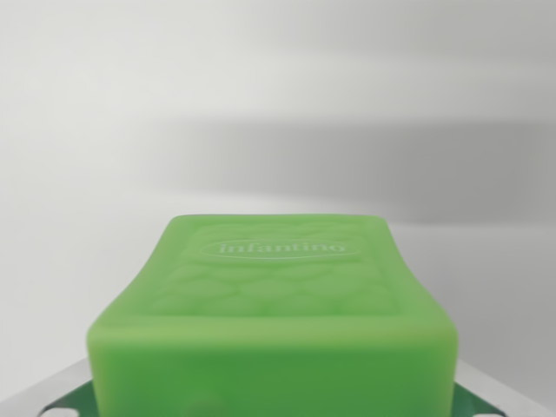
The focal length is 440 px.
Quick check: how far is the spot at pixel (451,114) from the spot at pixel (413,232)? A rough figure will do. Answer in a sentence. Measured in 3D, the distance from the spot at pixel (451,114) to the spot at pixel (413,232) is 7cm.
depth from camera for the spot at pixel (49,262)
A rough figure will do. Answer in a sentence. From the lens, the spot at pixel (49,262) is about 27cm away.
i need the depth for the spot at pixel (413,232)
A rough figure will do. Answer in a sentence. In camera coordinates, the spot at pixel (413,232) has a depth of 26cm.
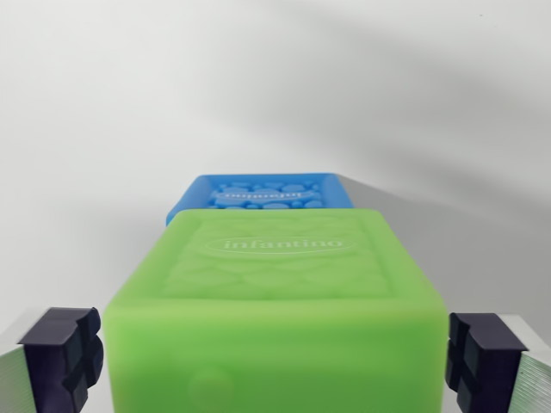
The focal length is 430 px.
Quick check: how far is the spot at pixel (147,179) from the spot at pixel (7,153)? A rough figure will do. Answer in a sentence. Measured in 3D, the distance from the spot at pixel (147,179) to the spot at pixel (7,153) is 5cm.
depth from camera for the spot at pixel (4,42)
A rough figure will do. Answer in a sentence. From the lens, the spot at pixel (4,42) is about 15cm away.
i need the depth for the spot at pixel (50,46)
A rough figure will do. Answer in a sentence. In camera coordinates, the spot at pixel (50,46) has a depth of 15cm.
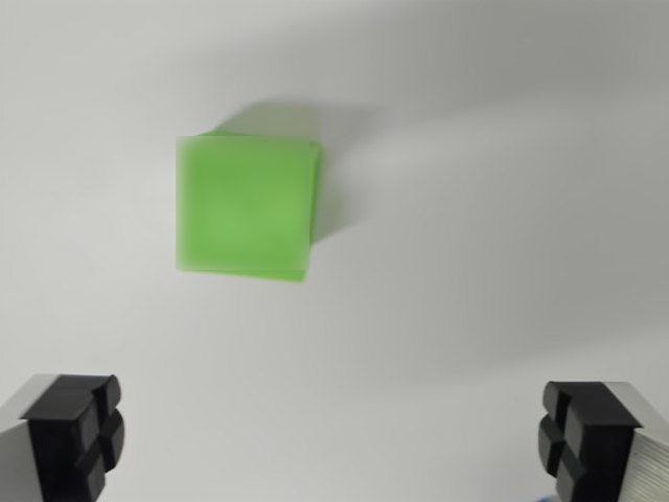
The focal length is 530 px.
Quick check: how far is the spot at pixel (570,314) from the spot at pixel (258,296)? A rough figure will do. Answer in a sentence. Measured in 3D, the distance from the spot at pixel (570,314) to the spot at pixel (258,296) is 17cm.
depth from camera for the spot at pixel (482,397)
A rough figure will do. Answer in a sentence. From the lens, the spot at pixel (482,397) is about 30cm away.
i need the depth for the spot at pixel (12,50)
A rough figure will do. Answer in a sentence. In camera coordinates, the spot at pixel (12,50) has a depth of 25cm.
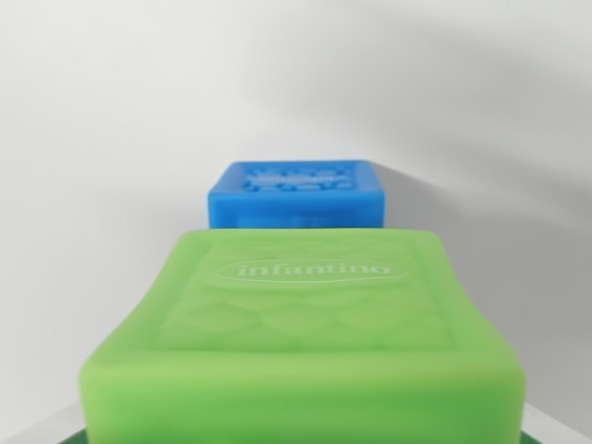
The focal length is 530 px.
Quick check: how far is the spot at pixel (375,107) from the spot at pixel (464,197)? A rough figure will do. Answer in a sentence. Measured in 3D, the distance from the spot at pixel (375,107) to the spot at pixel (464,197) is 5cm.
depth from camera for the spot at pixel (375,107)
A rough figure will do. Answer in a sentence. From the lens, the spot at pixel (375,107) is about 20cm away.
i need the depth for the spot at pixel (464,197)
A rough figure will do. Answer in a sentence. In camera coordinates, the spot at pixel (464,197) has a depth of 20cm.
